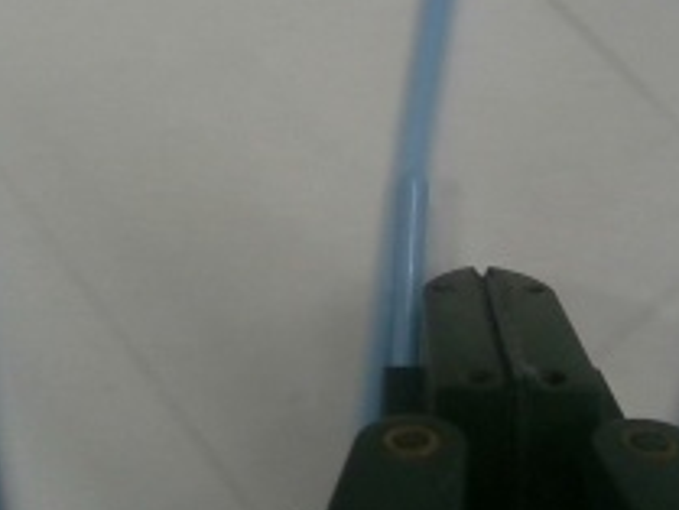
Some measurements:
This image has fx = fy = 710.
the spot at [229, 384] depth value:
118 millimetres
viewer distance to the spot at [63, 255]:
129 millimetres
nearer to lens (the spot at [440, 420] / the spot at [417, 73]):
the spot at [440, 420]
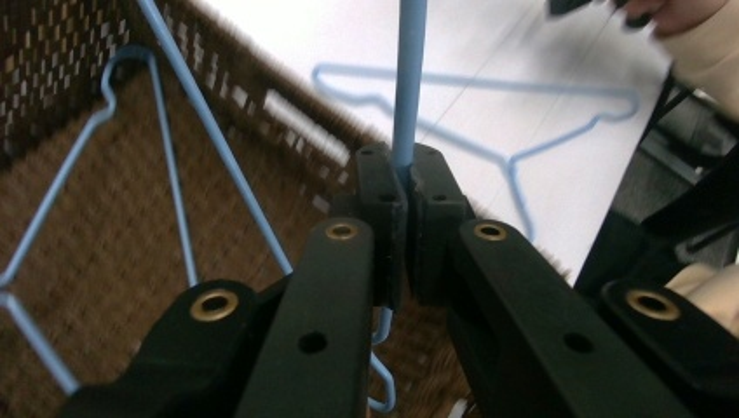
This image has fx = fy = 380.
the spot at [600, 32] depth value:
497 millimetres
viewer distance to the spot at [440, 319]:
316 millimetres
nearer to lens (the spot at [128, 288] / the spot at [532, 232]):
the spot at [128, 288]
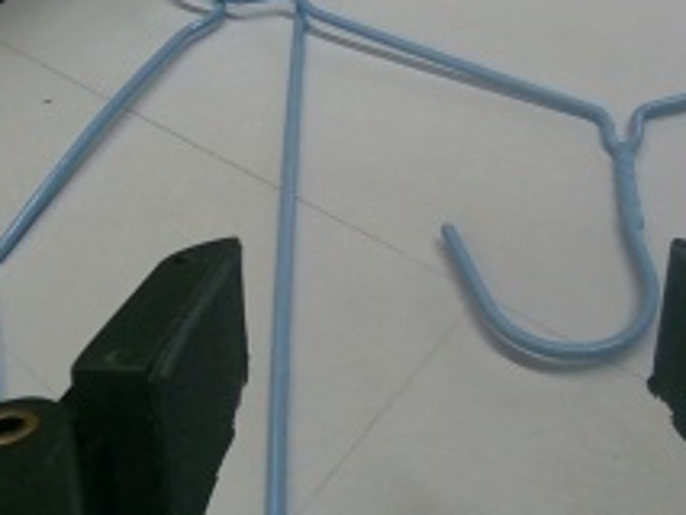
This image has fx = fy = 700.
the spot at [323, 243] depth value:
218 millimetres
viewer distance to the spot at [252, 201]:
234 millimetres
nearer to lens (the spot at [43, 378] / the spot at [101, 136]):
the spot at [43, 378]
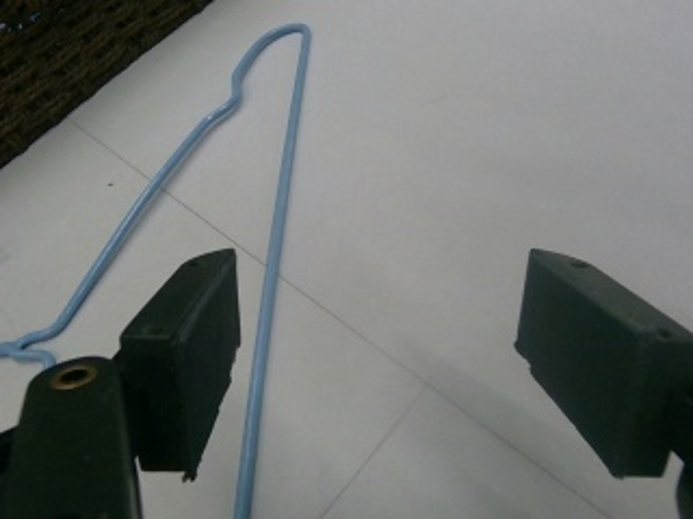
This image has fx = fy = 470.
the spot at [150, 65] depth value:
303 millimetres
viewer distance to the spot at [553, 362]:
91 millimetres
